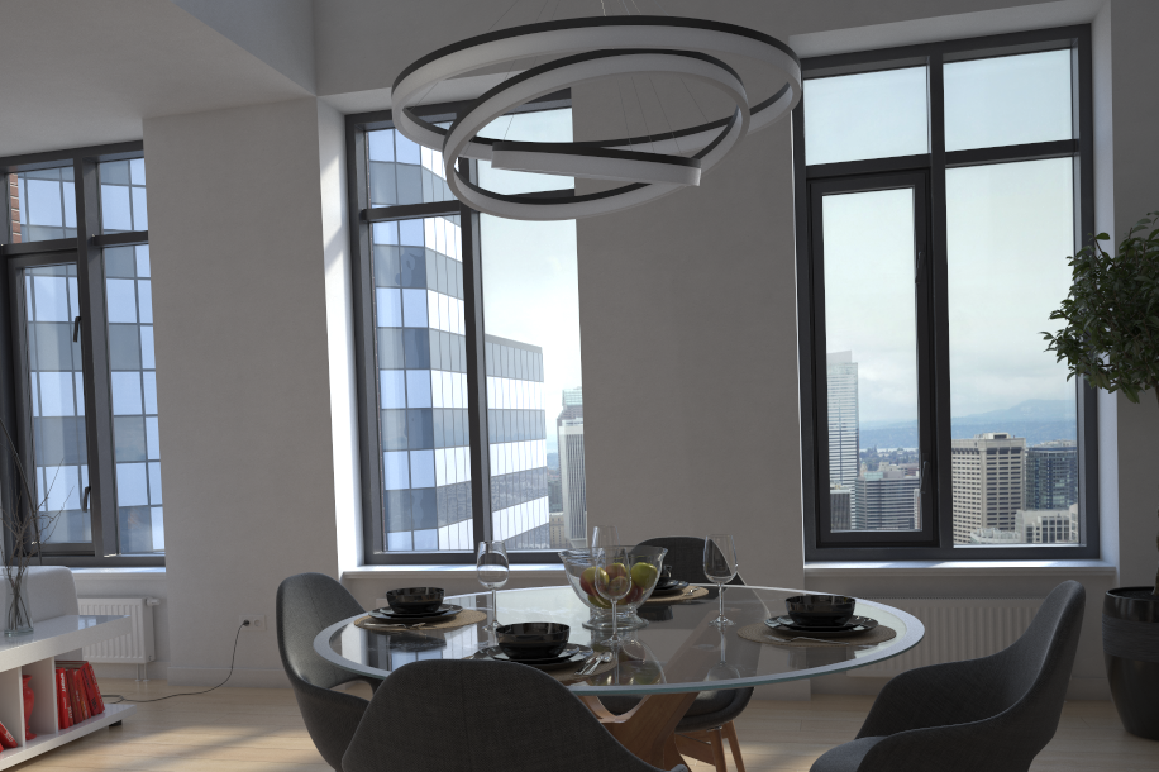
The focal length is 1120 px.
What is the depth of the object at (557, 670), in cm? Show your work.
Edges: (463, 658), (611, 654)
Physical span ≈ 31.4 cm
Span in the image = sqrt((611 - 463)^2 + (658 - 654)^2) = 148 px
Distance from the camera = focal length * physical span / span in the image = 1120 * 31.4 / 148 = 237.6 cm
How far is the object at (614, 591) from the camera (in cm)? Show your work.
Edges: (607, 546), (614, 650)
Physical span ≈ 23.9 cm
Span in the image = sqrt((614 - 607)^2 + (650 - 546)^2) = 104 px
Distance from the camera = focal length * physical span / span in the image = 1120 * 23.9 / 104 = 257.4 cm
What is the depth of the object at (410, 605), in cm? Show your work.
Edges: (371, 616), (459, 606)
Physical span ≈ 24.1 cm
Span in the image = sqrt((459 - 371)^2 + (616 - 606)^2) = 89 px
Distance from the camera = focal length * physical span / span in the image = 1120 * 24.1 / 89 = 303.3 cm
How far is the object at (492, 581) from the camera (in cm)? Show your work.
Edges: (492, 541), (492, 636)
Physical span ≈ 24.1 cm
Span in the image = 636 - 541 = 95 px
Distance from the camera = focal length * physical span / span in the image = 1120 * 24.1 / 95 = 284.1 cm
